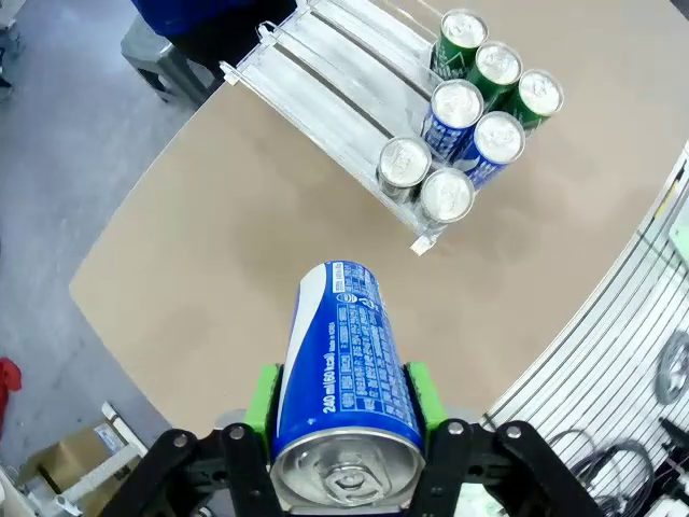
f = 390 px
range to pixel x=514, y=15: 19 inches
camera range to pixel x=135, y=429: 56 inches
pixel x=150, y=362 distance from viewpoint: 21 inches
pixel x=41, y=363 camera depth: 58 inches
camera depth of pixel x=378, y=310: 7 inches
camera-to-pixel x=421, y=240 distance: 19 inches
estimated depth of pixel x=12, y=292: 59 inches
